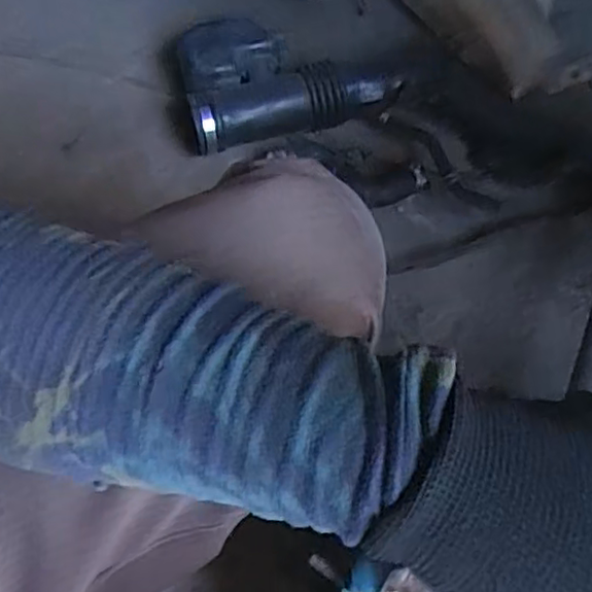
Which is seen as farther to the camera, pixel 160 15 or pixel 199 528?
pixel 160 15

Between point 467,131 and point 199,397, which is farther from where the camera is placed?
point 467,131

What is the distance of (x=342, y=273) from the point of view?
309 millimetres

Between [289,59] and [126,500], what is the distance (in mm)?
675

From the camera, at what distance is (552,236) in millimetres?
818

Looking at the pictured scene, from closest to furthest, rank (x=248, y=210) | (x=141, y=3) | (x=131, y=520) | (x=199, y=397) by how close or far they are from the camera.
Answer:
1. (x=199, y=397)
2. (x=248, y=210)
3. (x=131, y=520)
4. (x=141, y=3)

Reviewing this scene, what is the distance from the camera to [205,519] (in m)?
0.368

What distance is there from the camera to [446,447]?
0.193 metres

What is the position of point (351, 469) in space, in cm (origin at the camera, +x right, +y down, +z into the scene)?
(1.7, 5.2, 20.1)

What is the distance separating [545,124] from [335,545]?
0.565m

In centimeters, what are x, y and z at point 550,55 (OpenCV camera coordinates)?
(32.6, -30.9, 83.4)

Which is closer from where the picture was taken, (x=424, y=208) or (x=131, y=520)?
(x=131, y=520)

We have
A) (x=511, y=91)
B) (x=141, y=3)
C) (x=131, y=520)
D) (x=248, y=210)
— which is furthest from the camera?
(x=141, y=3)

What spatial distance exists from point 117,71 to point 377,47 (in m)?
0.400

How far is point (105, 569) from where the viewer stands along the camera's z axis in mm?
377

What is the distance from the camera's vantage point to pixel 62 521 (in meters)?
0.330

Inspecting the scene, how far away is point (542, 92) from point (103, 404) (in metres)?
0.776

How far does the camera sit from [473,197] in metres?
0.851

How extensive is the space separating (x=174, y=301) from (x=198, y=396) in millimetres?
37

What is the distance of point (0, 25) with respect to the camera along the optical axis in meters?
1.002

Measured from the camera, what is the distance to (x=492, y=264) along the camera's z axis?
32.70 inches

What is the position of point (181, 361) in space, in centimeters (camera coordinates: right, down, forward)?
(-3.8, 2.2, 22.7)

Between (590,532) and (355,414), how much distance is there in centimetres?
7.6
